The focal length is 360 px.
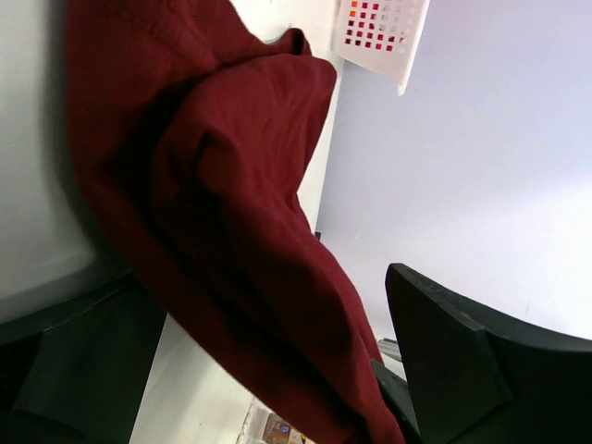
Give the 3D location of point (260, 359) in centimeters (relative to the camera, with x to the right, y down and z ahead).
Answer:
(-1.1, 4.5, 12.3)

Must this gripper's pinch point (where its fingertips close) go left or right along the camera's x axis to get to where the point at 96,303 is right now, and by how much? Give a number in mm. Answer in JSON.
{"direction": "left", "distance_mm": 47}

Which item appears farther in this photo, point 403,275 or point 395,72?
point 395,72

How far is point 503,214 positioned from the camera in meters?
0.776

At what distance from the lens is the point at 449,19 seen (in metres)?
0.633

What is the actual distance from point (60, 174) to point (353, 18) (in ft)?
1.422

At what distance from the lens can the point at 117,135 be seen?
96mm

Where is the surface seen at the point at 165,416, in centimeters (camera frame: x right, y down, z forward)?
(-7.1, 10.5, 19.9)

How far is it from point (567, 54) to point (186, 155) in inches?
30.53

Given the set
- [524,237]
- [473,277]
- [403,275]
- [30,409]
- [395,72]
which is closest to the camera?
[30,409]

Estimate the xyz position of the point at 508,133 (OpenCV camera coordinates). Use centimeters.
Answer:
(42.4, -18.5, 70.2)

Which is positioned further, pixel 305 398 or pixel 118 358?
pixel 305 398

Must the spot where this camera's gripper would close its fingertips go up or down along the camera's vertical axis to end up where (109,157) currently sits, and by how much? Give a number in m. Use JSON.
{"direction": "up", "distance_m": 0.036}

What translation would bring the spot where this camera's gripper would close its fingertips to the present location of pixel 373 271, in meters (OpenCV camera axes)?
(0.216, 0.096, 0.790)

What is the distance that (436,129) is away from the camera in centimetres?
73.0

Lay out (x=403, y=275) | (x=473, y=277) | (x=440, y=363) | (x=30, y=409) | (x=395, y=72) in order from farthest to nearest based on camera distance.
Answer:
(x=473, y=277)
(x=395, y=72)
(x=403, y=275)
(x=440, y=363)
(x=30, y=409)

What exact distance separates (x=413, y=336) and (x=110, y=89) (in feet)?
0.372

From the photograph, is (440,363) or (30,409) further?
(440,363)

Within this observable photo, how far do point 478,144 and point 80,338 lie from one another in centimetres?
79.3

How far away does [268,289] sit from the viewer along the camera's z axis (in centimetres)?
11.4

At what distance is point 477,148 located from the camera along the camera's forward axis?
0.729 meters

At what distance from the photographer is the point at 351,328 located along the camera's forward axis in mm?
117

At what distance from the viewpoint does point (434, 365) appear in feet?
0.329

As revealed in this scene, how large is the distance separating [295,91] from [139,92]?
4.44 inches

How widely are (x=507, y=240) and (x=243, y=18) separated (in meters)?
0.809

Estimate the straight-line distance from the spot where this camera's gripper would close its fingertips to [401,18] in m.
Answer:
0.388

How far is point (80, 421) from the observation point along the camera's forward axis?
86mm
